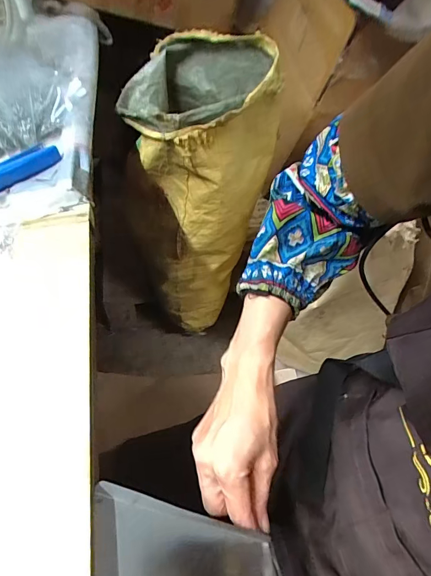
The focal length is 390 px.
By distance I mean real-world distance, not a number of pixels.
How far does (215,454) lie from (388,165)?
24.9cm

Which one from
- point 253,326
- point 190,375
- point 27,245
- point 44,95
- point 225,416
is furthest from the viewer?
point 190,375

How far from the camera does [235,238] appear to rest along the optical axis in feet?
3.097

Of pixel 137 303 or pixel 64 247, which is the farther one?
pixel 137 303

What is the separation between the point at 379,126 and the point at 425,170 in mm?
45

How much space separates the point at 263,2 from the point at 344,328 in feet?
3.117

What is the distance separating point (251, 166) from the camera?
0.823 metres

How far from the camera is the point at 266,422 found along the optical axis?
31.7 centimetres

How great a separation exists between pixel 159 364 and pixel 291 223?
86.8 cm

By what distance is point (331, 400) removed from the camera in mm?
443

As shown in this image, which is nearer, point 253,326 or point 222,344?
point 253,326

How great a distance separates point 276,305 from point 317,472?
0.204 metres

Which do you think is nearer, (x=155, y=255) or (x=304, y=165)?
(x=304, y=165)

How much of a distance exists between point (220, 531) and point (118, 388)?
78.3 cm

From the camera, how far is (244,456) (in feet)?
0.982

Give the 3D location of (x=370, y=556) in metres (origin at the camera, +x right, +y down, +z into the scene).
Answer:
(0.135, 0.233, 0.333)

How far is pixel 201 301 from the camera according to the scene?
106.4 cm

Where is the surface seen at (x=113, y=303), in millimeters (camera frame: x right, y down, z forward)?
(-299, 45, 1129)

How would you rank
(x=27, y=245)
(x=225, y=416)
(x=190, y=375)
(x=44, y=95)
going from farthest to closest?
(x=190, y=375) → (x=44, y=95) → (x=27, y=245) → (x=225, y=416)

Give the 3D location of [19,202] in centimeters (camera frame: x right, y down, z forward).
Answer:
(-22.5, -9.8, 44.1)

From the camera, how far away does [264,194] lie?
3.565 feet

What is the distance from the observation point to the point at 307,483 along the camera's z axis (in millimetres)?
415

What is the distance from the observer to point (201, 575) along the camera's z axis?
0.853 feet
